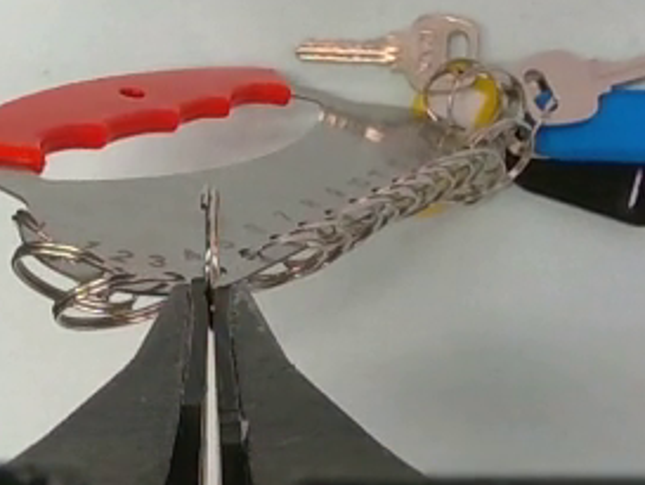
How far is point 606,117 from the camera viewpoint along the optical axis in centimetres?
26.9

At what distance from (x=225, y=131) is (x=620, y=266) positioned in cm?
11.9

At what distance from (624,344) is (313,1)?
0.134 metres

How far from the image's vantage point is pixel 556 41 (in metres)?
0.278

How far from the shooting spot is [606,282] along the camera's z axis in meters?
0.267

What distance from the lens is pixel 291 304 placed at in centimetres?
26.8

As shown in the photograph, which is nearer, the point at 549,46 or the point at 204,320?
the point at 204,320

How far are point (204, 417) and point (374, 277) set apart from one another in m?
0.175

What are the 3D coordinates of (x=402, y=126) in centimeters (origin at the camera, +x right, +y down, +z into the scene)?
(2.2, -3.3, 26.8)

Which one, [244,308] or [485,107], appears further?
[485,107]

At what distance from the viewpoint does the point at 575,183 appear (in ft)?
0.880

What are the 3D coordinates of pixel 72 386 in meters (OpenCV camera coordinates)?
(-0.073, 0.042, 0.267)

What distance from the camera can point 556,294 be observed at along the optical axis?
10.50 inches

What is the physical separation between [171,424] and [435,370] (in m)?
0.182

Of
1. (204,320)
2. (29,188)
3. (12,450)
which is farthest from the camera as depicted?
(12,450)

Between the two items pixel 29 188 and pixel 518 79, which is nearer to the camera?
pixel 29 188

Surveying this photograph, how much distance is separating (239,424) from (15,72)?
0.224m

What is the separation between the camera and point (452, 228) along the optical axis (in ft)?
0.887

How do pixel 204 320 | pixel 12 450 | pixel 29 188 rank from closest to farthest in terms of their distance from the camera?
pixel 204 320 → pixel 29 188 → pixel 12 450

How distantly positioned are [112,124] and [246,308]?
9.4cm

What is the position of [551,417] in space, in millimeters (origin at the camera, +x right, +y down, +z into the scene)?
(62, 47, 262)

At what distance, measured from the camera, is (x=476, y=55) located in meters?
0.278

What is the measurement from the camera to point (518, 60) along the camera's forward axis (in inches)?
10.93
